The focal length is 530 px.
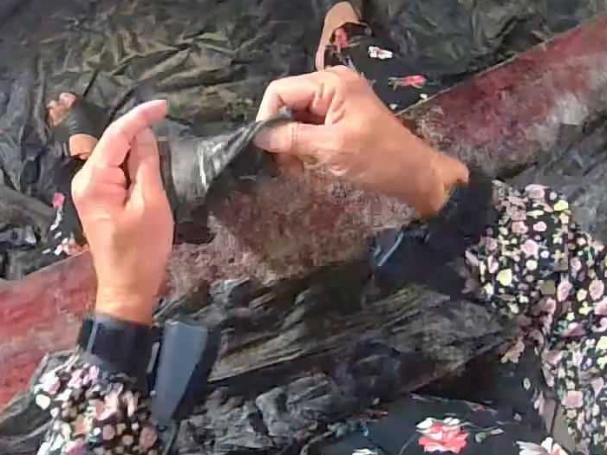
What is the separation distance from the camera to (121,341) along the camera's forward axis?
324 mm

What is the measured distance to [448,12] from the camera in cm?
93.6

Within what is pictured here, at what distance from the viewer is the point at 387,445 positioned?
350 millimetres

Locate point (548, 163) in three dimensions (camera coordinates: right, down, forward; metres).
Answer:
(0.262, -0.058, 0.515)

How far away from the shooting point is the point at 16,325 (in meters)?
0.45

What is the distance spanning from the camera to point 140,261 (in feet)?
1.07

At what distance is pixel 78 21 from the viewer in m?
0.95

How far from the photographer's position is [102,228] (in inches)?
12.55

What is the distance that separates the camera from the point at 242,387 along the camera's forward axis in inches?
18.50

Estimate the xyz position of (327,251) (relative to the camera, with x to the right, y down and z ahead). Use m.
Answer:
(0.022, 0.022, 0.485)

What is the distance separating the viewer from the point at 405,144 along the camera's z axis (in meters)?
0.34
